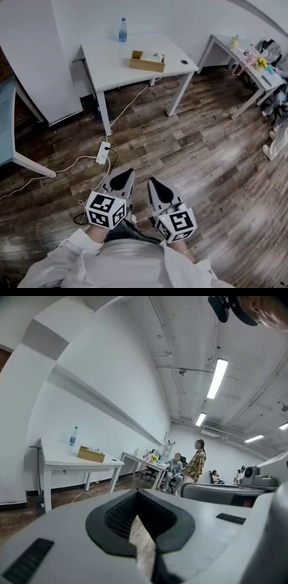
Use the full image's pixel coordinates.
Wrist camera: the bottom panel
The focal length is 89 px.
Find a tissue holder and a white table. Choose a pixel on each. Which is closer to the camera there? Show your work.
Tissue holder: at (91, 454), depth ≈ 68.5 cm
White table: at (65, 462), depth ≈ 48.0 cm
Compare the depths: 48.0 < 68.5
Closer: white table
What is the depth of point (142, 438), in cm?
260.9
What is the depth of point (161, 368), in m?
1.674
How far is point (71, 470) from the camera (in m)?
0.537
